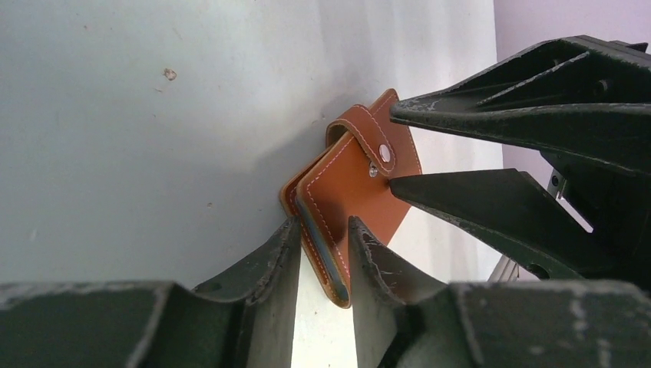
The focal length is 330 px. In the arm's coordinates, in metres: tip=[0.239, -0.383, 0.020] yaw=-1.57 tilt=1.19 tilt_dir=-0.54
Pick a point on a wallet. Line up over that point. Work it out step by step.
Wallet: pixel (338, 189)
Where the gripper would land: (323, 224)
Offset right in the image ≈ 0.003 m
Offset up in the image ≈ 0.016 m
Image right, in the arm's axes = (cos(yaw), sin(yaw)) = (cos(-1.57), sin(-1.57)) = (0.001, -1.000)
Image up, in the arm's axes = (-sin(yaw), cos(yaw)) = (1.000, 0.001)
Move = offset right · image right + offset up · image up = 0.003 · (0.001, -1.000) + 0.016 · (1.000, 0.001) = (0.016, -0.003) m
Goal = tip + move = (0.239, -0.383) + (0.016, -0.003) = (0.255, -0.386) m
Length of the move = √(0.016² + (-0.003)²) = 0.016 m
Lined up before moving (within 0.02 m)? 0.016 < 0.02, so yes
